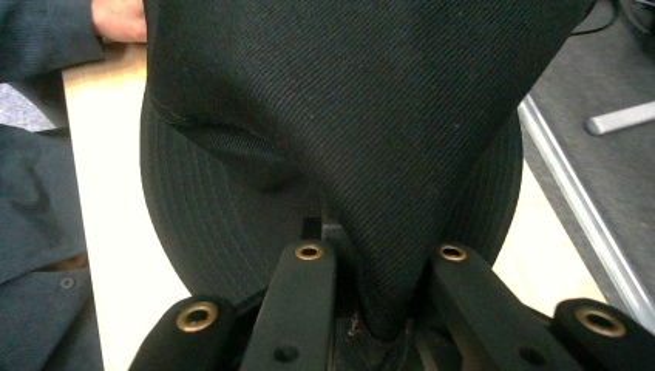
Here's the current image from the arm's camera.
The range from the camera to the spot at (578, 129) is one hundred twenty-five centimetres.
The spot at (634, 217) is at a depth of one hundred sixteen centimetres.
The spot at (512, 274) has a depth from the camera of forty-three centimetres.
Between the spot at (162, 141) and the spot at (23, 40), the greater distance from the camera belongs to the spot at (23, 40).
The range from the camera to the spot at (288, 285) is seven centimetres.
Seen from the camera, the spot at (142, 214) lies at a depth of forty-three centimetres.
